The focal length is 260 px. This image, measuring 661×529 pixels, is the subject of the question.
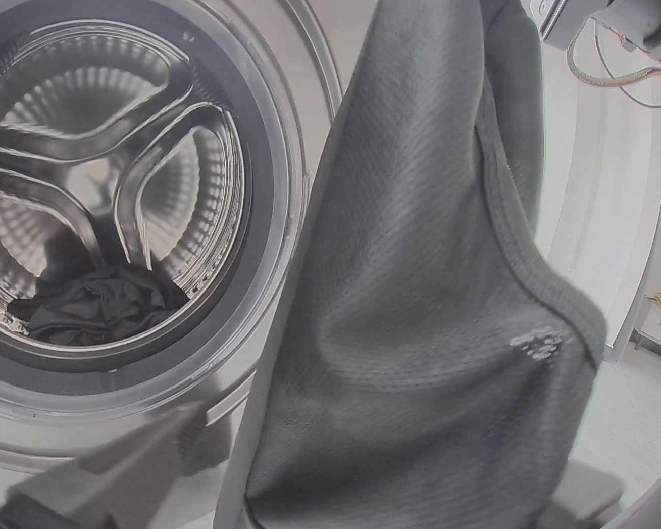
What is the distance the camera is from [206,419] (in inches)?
9.28

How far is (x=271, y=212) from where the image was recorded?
0.22 m

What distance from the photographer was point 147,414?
0.599 feet

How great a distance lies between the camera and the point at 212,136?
16.70 inches

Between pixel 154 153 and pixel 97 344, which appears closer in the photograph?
pixel 97 344

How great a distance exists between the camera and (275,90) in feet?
0.60

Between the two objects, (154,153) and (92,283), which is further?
(154,153)

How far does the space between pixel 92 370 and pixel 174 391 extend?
0.08 m

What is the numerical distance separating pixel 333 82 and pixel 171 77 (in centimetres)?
31.4

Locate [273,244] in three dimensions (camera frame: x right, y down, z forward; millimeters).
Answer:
(-51, -18, 233)

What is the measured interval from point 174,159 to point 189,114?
0.08 m

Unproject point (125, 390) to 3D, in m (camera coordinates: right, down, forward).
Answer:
(-0.169, 0.106, 0.167)

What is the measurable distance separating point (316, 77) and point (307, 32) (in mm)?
40

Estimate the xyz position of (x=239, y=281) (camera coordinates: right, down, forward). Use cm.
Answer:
(-8.9, 1.6, 24.6)

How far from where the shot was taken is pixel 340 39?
199 millimetres

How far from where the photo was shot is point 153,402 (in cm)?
18.5

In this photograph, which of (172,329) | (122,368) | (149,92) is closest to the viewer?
(122,368)

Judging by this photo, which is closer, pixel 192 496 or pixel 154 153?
pixel 192 496

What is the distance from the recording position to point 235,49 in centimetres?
14.5

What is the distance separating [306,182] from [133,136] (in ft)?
0.99

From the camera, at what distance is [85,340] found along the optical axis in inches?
7.60

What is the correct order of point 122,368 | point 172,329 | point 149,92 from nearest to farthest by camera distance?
point 122,368
point 172,329
point 149,92

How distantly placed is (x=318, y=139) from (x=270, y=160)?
0.188 feet
